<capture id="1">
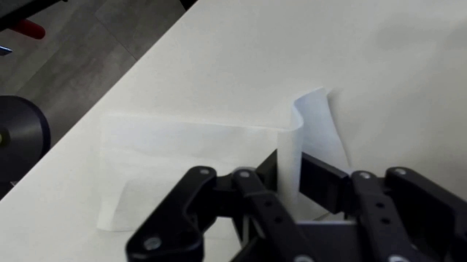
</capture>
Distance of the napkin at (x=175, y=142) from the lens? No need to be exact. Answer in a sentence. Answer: Along the camera's viewing axis, the napkin at (x=175, y=142) is 189 mm out.
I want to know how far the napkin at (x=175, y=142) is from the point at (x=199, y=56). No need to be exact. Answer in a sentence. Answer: The point at (x=199, y=56) lies at a distance from the napkin at (x=175, y=142) of about 63 mm.
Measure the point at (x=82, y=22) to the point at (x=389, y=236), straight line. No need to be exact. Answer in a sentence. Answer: In the real scene, the point at (x=82, y=22) and the point at (x=389, y=236) are separated by 1359 mm, point to point.
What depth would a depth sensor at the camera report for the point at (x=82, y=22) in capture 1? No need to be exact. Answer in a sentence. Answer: Measured from the camera, the point at (x=82, y=22) in capture 1 is 1137 mm away.
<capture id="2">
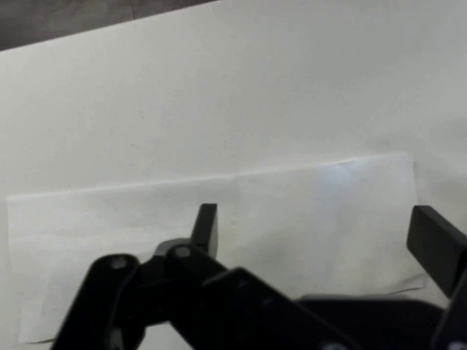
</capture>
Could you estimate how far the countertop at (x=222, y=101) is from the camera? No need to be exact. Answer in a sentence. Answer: From the lens, the countertop at (x=222, y=101) is about 211 mm away.
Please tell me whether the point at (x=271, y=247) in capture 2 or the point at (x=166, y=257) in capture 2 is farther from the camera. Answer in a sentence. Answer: When the point at (x=271, y=247) in capture 2 and the point at (x=166, y=257) in capture 2 are compared by camera distance, the farther is the point at (x=271, y=247) in capture 2.
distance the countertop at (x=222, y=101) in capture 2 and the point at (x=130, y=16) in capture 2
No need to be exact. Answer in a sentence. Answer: In the real scene, the countertop at (x=222, y=101) in capture 2 and the point at (x=130, y=16) in capture 2 are separated by 1061 mm, point to point.
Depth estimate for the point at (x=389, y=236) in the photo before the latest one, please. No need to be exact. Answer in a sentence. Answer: The point at (x=389, y=236) in the photo before the latest one appears at a camera distance of 79 mm.
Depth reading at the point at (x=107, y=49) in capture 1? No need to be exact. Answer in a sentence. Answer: From where the picture was taken, the point at (x=107, y=49) in capture 1 is about 1133 mm away.
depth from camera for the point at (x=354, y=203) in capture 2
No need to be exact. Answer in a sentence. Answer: The point at (x=354, y=203) in capture 2 lies at roughly 210 mm from the camera.
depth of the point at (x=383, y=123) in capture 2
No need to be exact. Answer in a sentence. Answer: Looking through the camera, the point at (x=383, y=123) in capture 2 is about 211 mm away.
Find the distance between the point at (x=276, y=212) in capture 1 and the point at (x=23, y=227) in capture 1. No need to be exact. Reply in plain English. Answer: Straight-line distance, the point at (x=276, y=212) in capture 1 to the point at (x=23, y=227) in capture 1: 212 mm.
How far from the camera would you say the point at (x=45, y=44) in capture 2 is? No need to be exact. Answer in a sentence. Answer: The distance from the camera to the point at (x=45, y=44) in capture 2 is 212 mm.
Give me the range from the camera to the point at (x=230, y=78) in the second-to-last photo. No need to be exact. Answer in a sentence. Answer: The z-distance from the camera to the point at (x=230, y=78) in the second-to-last photo is 188 mm.
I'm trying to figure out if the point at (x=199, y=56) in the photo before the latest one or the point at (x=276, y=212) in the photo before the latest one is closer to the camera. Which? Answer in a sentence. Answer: Measured from the camera, the closer of the point at (x=199, y=56) in the photo before the latest one and the point at (x=276, y=212) in the photo before the latest one is the point at (x=276, y=212) in the photo before the latest one.
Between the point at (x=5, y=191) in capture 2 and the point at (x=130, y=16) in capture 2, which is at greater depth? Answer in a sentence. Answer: Measured from the camera, the farther of the point at (x=5, y=191) in capture 2 and the point at (x=130, y=16) in capture 2 is the point at (x=130, y=16) in capture 2.
